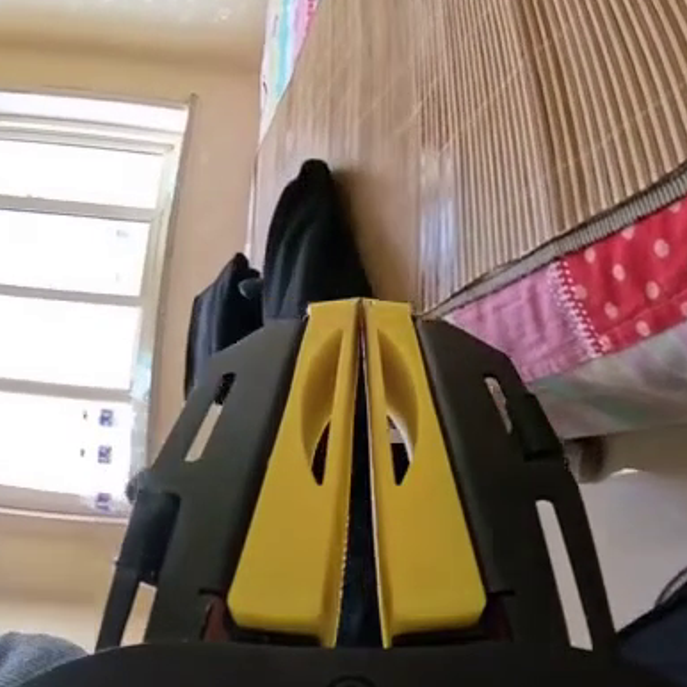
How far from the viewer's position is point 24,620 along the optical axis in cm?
141.1

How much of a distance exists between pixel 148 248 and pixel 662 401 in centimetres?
219.9

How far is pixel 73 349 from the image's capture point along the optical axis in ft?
6.526

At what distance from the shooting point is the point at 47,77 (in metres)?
1.915

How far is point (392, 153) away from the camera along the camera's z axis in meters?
0.545

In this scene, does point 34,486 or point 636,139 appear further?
point 34,486

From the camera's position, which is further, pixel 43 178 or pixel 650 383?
pixel 43 178

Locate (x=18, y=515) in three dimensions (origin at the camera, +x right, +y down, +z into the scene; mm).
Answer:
(-1263, 678, 1641)

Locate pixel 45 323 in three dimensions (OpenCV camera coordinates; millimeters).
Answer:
(-1319, -80, 1975)

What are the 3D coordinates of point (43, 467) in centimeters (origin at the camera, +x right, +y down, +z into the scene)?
(-126.3, 53.0, 184.9)

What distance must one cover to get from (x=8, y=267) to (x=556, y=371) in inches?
93.94

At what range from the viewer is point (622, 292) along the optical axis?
24.4 centimetres

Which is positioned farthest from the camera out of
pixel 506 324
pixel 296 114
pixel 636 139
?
pixel 296 114

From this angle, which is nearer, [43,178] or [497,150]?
[497,150]

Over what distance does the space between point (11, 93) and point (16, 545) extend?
199.8 cm

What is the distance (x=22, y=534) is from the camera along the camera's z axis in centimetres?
163.1

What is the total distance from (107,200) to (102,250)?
0.840ft

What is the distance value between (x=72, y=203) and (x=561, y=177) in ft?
7.773

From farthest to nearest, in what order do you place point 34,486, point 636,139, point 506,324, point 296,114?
point 34,486, point 296,114, point 506,324, point 636,139

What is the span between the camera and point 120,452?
6.291ft

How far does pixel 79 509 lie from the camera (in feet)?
6.004

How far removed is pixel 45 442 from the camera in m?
1.872

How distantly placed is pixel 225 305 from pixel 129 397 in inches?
42.02
